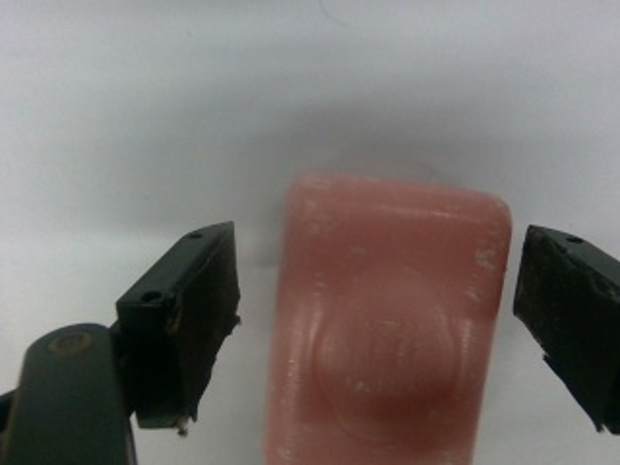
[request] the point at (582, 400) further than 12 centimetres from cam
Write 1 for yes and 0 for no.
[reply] 0
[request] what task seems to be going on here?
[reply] The gripper looks positioned to grasp or release a pinkish bar on a white surface.
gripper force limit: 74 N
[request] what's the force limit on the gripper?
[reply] The gripper's force limit is 74 N.
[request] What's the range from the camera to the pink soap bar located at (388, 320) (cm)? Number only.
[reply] 9.3
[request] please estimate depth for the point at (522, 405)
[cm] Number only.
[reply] 12.9
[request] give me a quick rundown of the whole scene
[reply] A pinkish-red, rounded rectangular bar that looks like soap sits on a plain white surface, with its lower end cut off by the frame. It has a shallow oval recess on its face and some scuffed edges. Black gripper fingers come in from the left and right sides, with the bar between them.
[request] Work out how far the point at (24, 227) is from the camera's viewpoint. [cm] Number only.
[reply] 12.2
